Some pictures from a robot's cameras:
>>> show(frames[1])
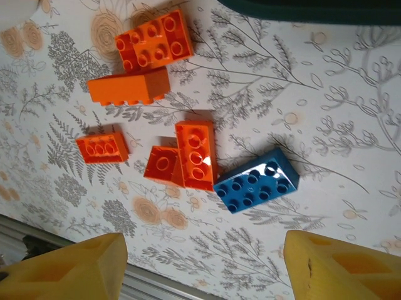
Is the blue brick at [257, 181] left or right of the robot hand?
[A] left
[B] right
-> [B]
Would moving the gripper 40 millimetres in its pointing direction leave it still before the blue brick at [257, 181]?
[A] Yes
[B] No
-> [A]
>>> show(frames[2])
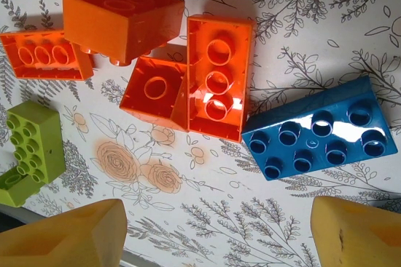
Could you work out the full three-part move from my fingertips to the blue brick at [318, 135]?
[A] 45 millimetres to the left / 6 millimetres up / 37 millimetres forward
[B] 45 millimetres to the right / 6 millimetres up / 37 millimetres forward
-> [B]
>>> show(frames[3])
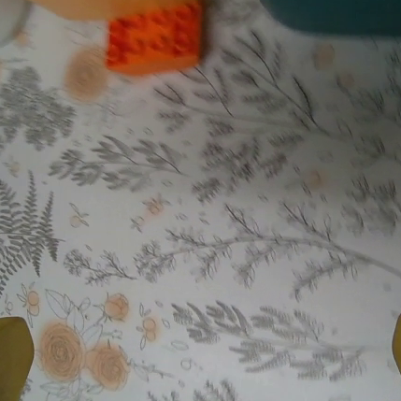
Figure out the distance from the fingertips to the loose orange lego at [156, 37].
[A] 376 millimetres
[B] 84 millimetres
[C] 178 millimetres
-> [C]
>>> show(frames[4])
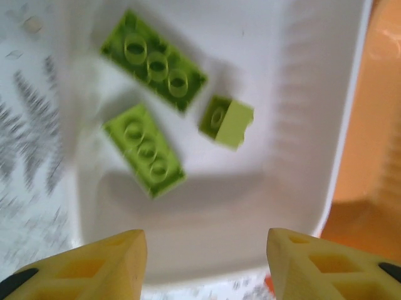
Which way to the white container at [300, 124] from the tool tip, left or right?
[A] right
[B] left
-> [A]
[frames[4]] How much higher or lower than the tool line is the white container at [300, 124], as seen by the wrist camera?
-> 10 millimetres up
